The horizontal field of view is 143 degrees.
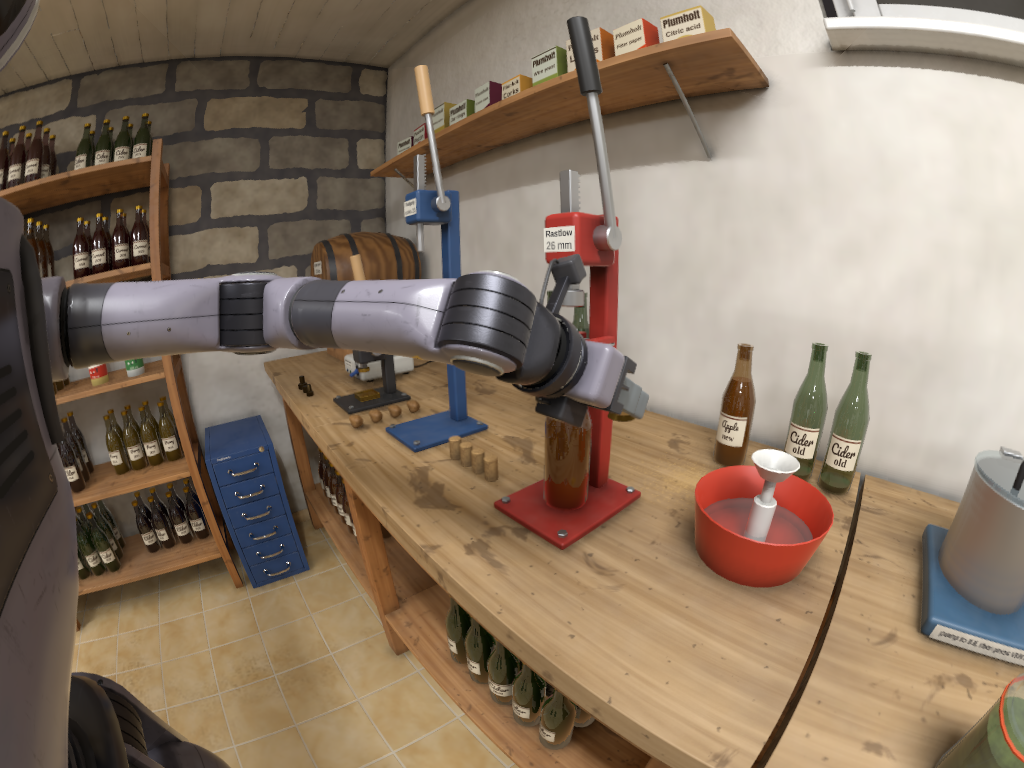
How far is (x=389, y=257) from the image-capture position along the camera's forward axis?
1491mm

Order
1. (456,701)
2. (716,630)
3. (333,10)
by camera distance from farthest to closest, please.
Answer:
(333,10) → (456,701) → (716,630)

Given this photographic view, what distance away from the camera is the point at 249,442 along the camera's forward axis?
4.429ft

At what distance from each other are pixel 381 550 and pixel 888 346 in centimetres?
127.6

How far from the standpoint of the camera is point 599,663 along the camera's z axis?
1.035 ft

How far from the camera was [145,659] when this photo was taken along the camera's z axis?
840 mm

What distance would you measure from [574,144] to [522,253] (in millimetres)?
368

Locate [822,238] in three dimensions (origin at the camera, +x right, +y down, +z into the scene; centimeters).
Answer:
(57.6, -27.0, 57.7)

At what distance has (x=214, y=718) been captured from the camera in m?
0.737

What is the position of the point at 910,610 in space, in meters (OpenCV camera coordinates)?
(0.471, 0.267, 0.265)

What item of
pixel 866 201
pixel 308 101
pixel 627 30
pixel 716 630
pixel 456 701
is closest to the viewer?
pixel 716 630

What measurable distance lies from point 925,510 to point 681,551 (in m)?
0.493

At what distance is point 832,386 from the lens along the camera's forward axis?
2.033ft

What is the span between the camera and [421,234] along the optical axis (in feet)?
2.429

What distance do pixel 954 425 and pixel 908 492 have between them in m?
0.153

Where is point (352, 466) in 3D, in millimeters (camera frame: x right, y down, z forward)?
(-293, 152, 707)

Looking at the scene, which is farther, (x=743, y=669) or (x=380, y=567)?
(x=380, y=567)

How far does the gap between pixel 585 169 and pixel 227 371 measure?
163.1 cm

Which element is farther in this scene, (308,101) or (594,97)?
(308,101)

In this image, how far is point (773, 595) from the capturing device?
361mm

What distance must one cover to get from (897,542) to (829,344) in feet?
1.265

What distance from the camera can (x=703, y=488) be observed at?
19.59 inches

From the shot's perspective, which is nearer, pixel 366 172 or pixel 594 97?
pixel 594 97
